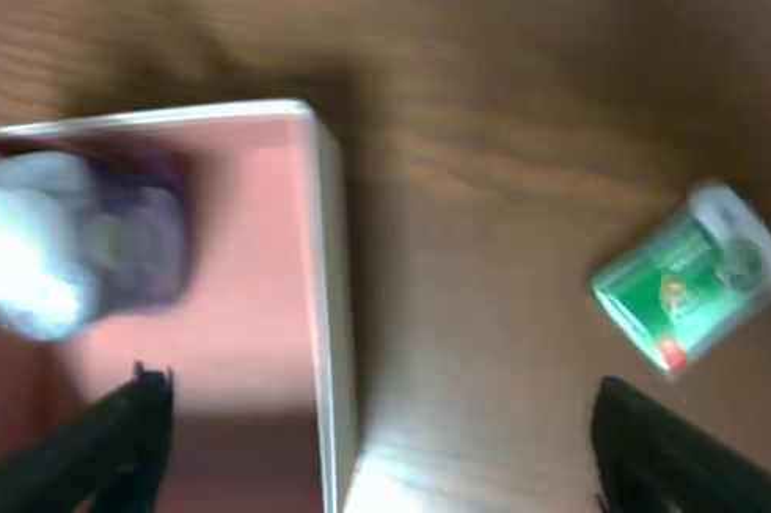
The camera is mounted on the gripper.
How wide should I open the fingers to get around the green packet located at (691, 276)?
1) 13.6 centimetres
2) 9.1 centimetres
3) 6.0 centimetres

3) 6.0 centimetres

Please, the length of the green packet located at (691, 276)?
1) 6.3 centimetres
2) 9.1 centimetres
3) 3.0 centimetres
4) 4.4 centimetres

2) 9.1 centimetres

